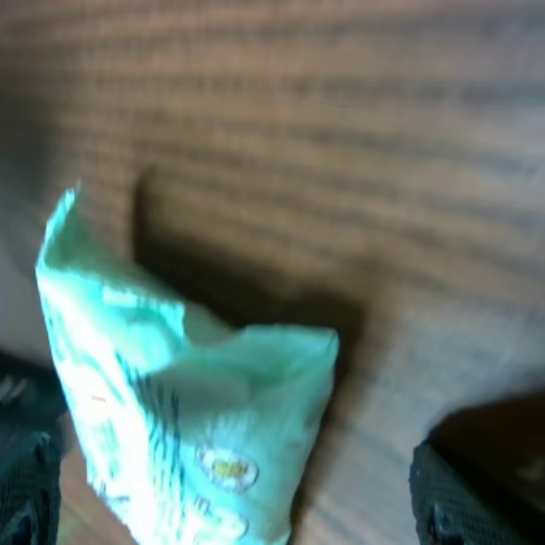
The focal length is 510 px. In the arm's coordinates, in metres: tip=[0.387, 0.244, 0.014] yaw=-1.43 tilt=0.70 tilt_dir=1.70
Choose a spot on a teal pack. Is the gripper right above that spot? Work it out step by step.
Teal pack: at (199, 395)
Where the gripper would land: (315, 403)
Gap right in the picture ≈ -0.022 m
Gap up in the picture ≈ -0.001 m
Picture right, in the arm's axes = (cos(yaw), sin(yaw)) = (cos(-1.43), sin(-1.43)) = (0.140, -0.990)
Picture up, in the arm's axes = (-sin(yaw), cos(yaw)) = (0.990, 0.140)
Move = gap right × picture right + gap up × picture up = -0.022 × (0.140, -0.990) + (-0.001) × (0.990, 0.140) = (-0.004, 0.022) m
Goal = tip + move = (0.387, 0.244) + (-0.004, 0.022) = (0.383, 0.266) m
Length of the move = √((-0.004)² + 0.022²) = 0.022 m
Lined up (within 0.02 m)? 0.022 ≥ 0.02, so no
